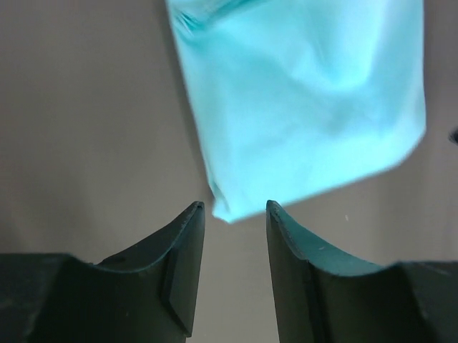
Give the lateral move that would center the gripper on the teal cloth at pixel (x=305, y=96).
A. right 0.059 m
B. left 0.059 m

A. right 0.059 m

